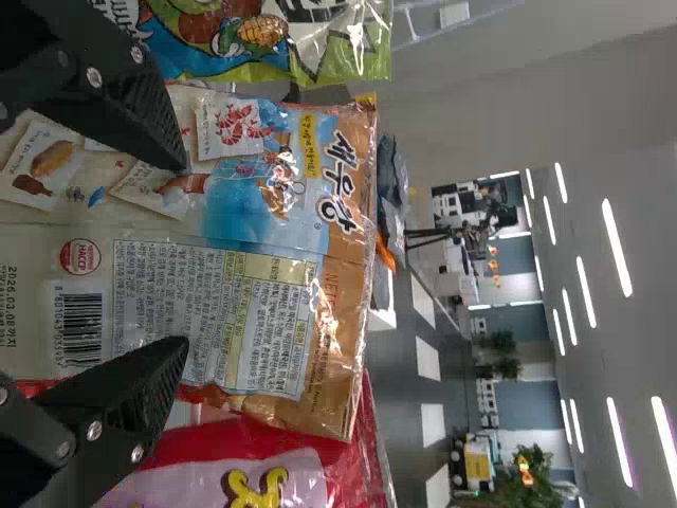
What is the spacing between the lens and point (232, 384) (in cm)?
15.4

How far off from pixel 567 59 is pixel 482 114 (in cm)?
38.7

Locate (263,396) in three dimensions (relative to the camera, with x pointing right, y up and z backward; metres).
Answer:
(-0.029, -0.054, -0.154)

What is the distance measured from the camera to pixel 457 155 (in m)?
2.10

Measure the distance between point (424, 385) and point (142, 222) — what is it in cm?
565.6

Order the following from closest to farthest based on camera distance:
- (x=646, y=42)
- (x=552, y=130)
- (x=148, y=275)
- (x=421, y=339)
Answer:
(x=148, y=275) → (x=646, y=42) → (x=552, y=130) → (x=421, y=339)

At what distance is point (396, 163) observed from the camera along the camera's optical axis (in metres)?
1.50

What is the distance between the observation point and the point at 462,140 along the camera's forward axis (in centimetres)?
200.5

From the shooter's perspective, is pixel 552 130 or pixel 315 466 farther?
pixel 552 130

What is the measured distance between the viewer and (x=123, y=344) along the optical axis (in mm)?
154

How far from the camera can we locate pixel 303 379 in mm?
155

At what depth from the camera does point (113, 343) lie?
154 mm

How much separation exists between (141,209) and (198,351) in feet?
0.19

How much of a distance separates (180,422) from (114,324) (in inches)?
1.91

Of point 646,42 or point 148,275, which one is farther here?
point 646,42

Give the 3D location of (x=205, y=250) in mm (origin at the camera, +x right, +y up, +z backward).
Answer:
(-51, 0, -154)

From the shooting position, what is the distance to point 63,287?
0.505ft

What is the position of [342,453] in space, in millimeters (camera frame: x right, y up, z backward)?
(0, -81, -165)

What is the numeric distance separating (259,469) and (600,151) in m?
2.24

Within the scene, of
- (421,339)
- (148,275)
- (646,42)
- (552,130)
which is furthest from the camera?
(421,339)

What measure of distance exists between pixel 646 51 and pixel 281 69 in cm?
177.2

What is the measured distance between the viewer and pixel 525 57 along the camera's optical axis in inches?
61.87

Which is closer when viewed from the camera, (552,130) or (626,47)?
(626,47)
